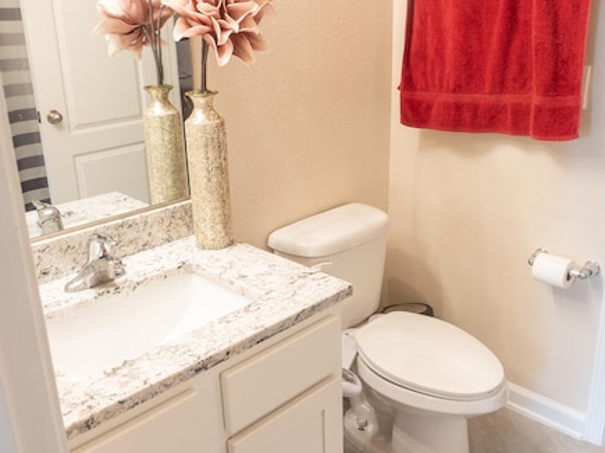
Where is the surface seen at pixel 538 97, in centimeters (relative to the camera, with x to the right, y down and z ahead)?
(70, -38, 171)

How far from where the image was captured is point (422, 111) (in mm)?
1999

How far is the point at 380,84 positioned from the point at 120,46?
101 centimetres

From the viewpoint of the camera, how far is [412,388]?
164cm

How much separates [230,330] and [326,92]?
983 millimetres

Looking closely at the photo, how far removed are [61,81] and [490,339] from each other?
172 cm

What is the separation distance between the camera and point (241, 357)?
1.14 metres

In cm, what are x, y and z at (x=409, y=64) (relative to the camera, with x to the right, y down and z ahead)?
(37, -56, 198)

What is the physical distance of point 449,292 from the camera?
2.25m

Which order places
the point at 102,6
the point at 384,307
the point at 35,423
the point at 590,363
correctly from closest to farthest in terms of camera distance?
the point at 35,423 → the point at 102,6 → the point at 590,363 → the point at 384,307

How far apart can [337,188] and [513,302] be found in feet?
2.48

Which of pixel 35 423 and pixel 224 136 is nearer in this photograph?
pixel 35 423

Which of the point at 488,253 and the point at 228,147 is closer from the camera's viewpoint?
the point at 228,147

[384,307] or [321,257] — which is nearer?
[321,257]

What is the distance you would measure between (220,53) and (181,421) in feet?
2.57

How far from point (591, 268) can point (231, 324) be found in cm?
125

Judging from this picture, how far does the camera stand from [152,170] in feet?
4.95

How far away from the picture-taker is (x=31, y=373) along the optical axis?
0.44 m

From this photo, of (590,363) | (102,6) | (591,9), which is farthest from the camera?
(590,363)

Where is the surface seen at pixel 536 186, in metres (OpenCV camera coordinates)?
(0.77, -0.13, 1.90)

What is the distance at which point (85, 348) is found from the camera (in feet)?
4.13

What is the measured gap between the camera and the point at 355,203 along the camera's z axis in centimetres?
204

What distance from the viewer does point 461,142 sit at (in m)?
2.04
